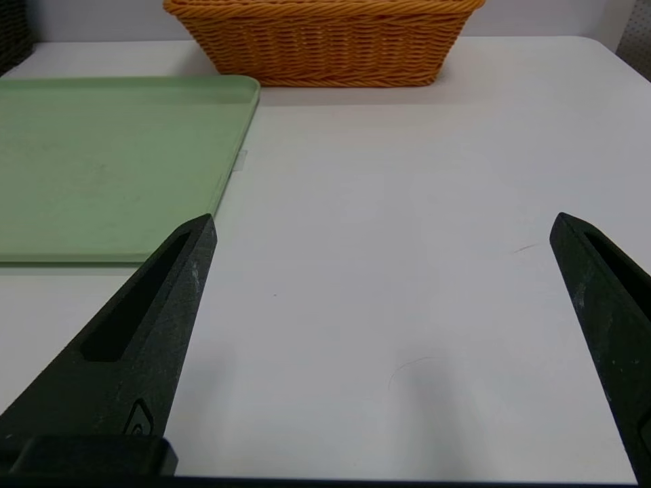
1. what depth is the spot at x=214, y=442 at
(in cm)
18.6cm.
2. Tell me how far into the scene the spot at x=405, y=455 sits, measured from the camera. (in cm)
17.7cm.
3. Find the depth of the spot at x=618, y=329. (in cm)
8.4cm.
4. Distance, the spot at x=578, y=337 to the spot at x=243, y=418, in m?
0.167m.
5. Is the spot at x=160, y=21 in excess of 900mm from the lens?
No.
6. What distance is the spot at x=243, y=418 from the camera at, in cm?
19.4cm.
